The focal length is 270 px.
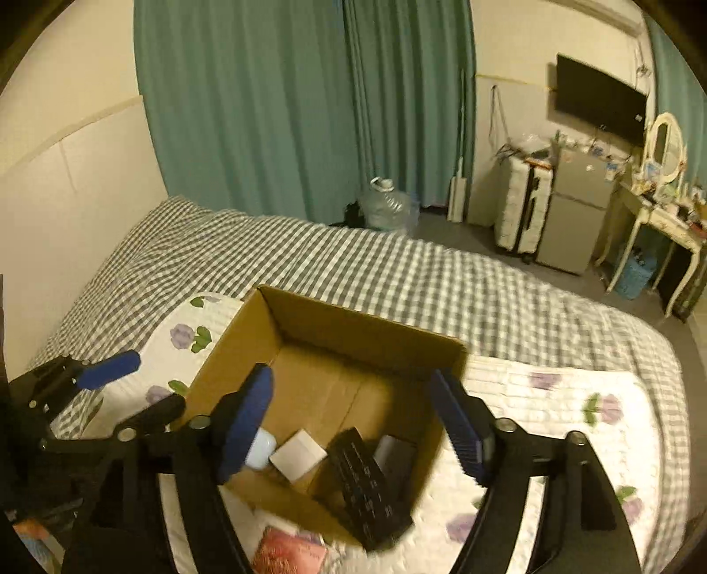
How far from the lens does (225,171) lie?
3.498 ft

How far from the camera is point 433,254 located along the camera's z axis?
0.447 m

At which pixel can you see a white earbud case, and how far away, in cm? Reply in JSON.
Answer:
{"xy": [261, 451], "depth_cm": 25.0}

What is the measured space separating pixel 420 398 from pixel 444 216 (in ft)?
6.793

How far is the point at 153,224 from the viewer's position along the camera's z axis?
2.254ft

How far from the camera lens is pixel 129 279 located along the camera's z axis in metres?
0.459

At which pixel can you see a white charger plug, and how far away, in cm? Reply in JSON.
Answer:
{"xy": [298, 455], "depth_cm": 24.6}

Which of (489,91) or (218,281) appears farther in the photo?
(489,91)

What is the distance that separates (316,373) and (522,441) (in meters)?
0.282

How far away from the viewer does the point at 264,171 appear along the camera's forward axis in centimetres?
124.0

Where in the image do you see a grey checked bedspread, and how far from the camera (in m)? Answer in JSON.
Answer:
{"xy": [398, 274], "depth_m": 0.410}

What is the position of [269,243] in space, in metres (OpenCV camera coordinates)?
(-0.166, -0.105, 0.517)

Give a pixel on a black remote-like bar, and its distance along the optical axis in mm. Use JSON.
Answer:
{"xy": [367, 481], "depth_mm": 184}

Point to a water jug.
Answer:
(389, 208)

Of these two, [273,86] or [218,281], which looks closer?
[218,281]

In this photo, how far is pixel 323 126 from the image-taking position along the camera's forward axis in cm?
151.7

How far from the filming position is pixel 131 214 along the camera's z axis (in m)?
0.667

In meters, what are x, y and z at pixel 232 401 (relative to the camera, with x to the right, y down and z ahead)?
(-0.044, 0.038, 0.087)

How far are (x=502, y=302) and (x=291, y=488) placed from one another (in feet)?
1.180

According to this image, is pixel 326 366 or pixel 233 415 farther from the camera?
pixel 326 366

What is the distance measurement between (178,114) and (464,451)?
1.234 m

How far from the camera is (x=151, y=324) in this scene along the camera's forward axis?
1.162 ft

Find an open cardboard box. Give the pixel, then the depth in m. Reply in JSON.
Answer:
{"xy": [354, 322], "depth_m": 0.259}
